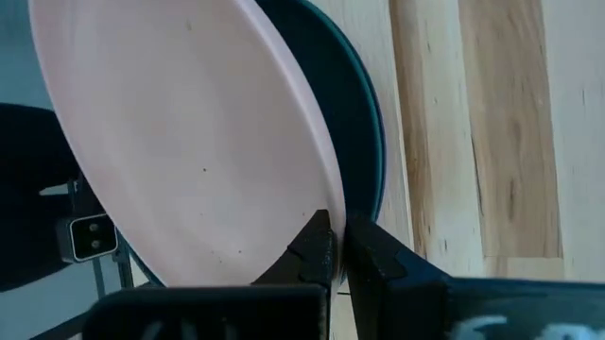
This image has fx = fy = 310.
Input: depth from camera for the spot at pixel (117, 264)
Measure in millimetres.
Output: 358 millimetres
Input: Could you estimate how far the spot at pixel (181, 254) is from the camera in millimetres?
Output: 178 millimetres
Input: What's the camera depth reading for the spot at pixel (487, 105) in millimetres?
Output: 196 millimetres
Input: Where along the depth axis is the spot at pixel (385, 86), counting from the camera in millimetres?
Output: 221 millimetres
Input: Check whether the distance from the camera to the spot at pixel (561, 196) is below 400 millimetres.
Output: Yes
Input: Can you tell how far the spot at pixel (582, 191) is from the camera in millimetres?
Output: 180 millimetres
